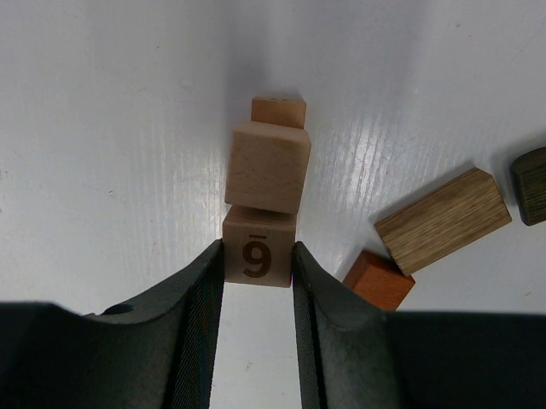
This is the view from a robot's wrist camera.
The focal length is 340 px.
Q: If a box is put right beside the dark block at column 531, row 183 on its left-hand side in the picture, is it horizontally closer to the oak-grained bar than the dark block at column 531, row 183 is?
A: yes
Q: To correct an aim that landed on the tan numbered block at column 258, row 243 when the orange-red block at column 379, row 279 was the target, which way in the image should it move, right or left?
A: right
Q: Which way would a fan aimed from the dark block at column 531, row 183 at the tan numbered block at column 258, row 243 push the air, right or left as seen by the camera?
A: left
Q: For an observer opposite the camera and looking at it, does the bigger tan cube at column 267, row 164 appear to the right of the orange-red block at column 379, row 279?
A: yes
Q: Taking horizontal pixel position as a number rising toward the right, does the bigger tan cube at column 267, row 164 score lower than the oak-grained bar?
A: yes
